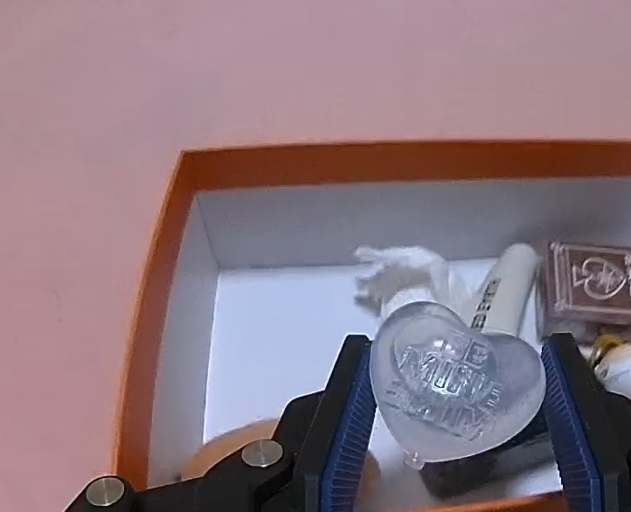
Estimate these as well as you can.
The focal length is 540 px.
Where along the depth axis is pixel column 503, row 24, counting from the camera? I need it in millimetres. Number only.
391
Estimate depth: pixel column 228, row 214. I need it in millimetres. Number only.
209
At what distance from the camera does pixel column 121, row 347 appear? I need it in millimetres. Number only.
214
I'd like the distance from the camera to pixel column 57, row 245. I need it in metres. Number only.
0.257
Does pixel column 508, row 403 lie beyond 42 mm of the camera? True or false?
true
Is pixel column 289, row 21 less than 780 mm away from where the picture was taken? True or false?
true
